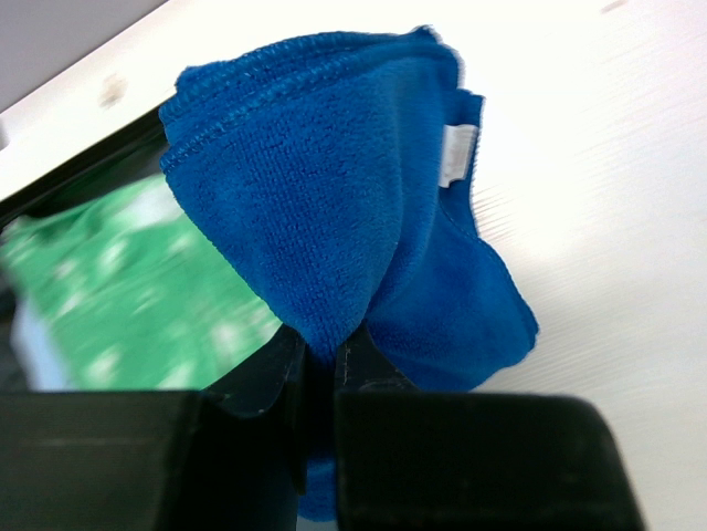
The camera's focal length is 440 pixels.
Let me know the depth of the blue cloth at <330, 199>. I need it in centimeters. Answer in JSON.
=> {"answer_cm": 11.2}
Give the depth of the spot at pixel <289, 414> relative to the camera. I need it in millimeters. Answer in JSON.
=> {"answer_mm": 73}
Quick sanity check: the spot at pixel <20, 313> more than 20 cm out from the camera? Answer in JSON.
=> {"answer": true}
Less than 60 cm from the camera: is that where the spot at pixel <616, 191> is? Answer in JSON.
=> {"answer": true}
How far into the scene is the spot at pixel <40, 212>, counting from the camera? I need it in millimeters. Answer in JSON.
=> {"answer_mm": 344}
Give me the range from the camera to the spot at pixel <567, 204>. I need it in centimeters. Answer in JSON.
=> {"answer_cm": 34.4}
